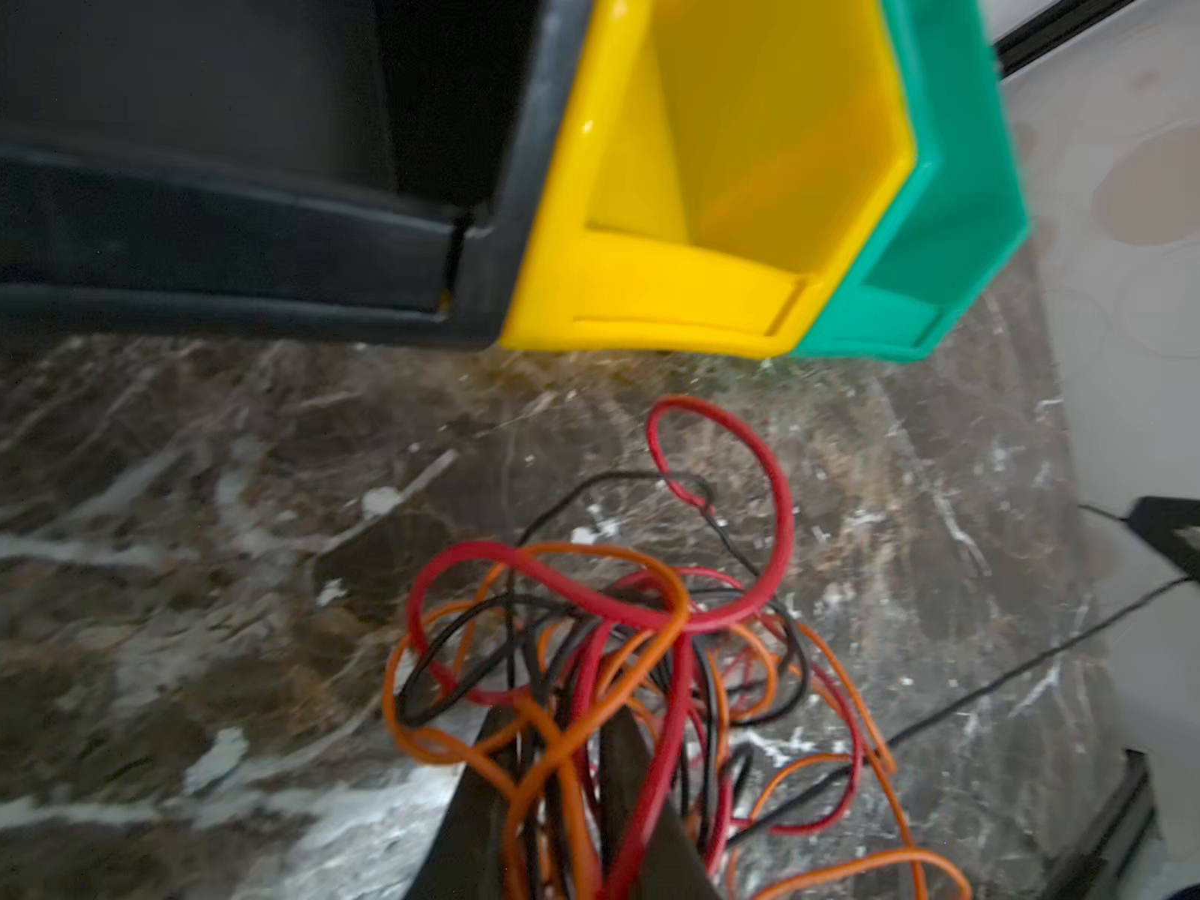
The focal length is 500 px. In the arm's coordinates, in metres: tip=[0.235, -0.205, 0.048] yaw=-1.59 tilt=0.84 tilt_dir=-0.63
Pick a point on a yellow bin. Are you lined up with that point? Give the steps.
Yellow bin: pixel (733, 160)
Where the gripper would land if lowered vertically: (457, 689)
Error right in the picture ≈ 0.094 m
Error up in the picture ≈ 0.169 m
Picture right, in the arm's axes = (cos(yaw), sin(yaw)) = (cos(-1.59), sin(-1.59)) = (-0.019, -1.000)
Picture up, in the arm's axes = (-sin(yaw), cos(yaw)) = (1.000, -0.019)
Move = error right × picture right + error up × picture up = 0.094 × (-0.019, -1.000) + 0.169 × (1.000, -0.019) = (0.167, -0.097) m
Goal = tip + move = (0.235, -0.205) + (0.167, -0.097) = (0.402, -0.302) m
Distance to move = √(0.167² + (-0.097)²) = 0.193 m
Lined up (within 0.02 m)? 0.193 ≥ 0.02, so no
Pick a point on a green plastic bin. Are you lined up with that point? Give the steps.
Green plastic bin: pixel (953, 229)
Where the gripper would land if lowered vertically: (457, 689)
Error right in the picture ≈ 0.218 m
Error up in the picture ≈ 0.170 m
Picture right, in the arm's axes = (cos(yaw), sin(yaw)) = (cos(-1.59), sin(-1.59)) = (-0.019, -1.000)
Picture up, in the arm's axes = (-sin(yaw), cos(yaw)) = (1.000, -0.019)
Move = error right × picture right + error up × picture up = 0.218 × (-0.019, -1.000) + 0.170 × (1.000, -0.019) = (0.166, -0.221) m
Goal = tip + move = (0.235, -0.205) + (0.166, -0.221) = (0.401, -0.426) m
Distance to move = √(0.166² + (-0.221)²) = 0.276 m
Lined up (within 0.02 m)? 0.276 ≥ 0.02, so no
